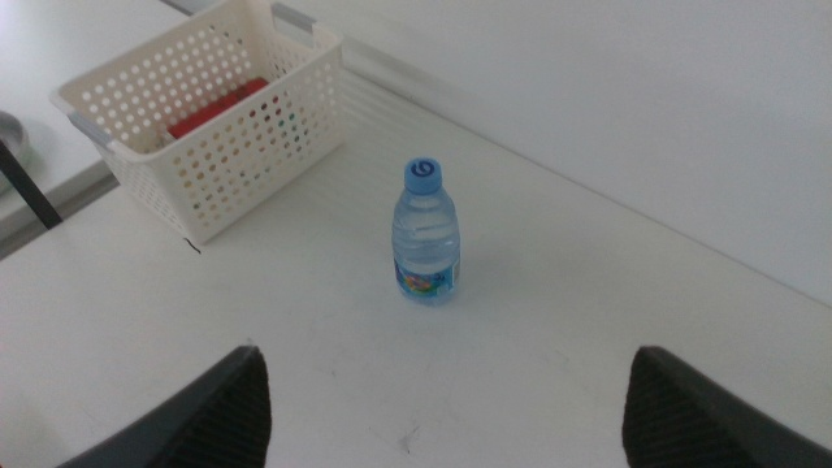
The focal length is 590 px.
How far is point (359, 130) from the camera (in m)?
0.78
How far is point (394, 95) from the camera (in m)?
0.83
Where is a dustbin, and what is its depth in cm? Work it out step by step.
Location: (241, 164)
Edges: (168, 32), (281, 187)
Size in the image = sqrt((281 - 168)^2 + (187 - 32)^2) = 192 px
Physical size ≈ 20.9 cm
Distance from the camera = focal length * physical size / size in the image = 590 * 20.9 / 192 = 64.2 cm
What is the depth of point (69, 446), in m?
0.51
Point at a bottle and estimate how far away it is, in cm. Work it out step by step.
Location: (427, 234)
Edges: (391, 230), (459, 230)
Size in the image = 459 - 391 = 68 px
Physical size ≈ 6.0 cm
Distance from the camera = focal length * physical size / size in the image = 590 * 6.0 / 68 = 52.1 cm
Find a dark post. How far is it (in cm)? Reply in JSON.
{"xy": [24, 176], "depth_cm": 60.6}
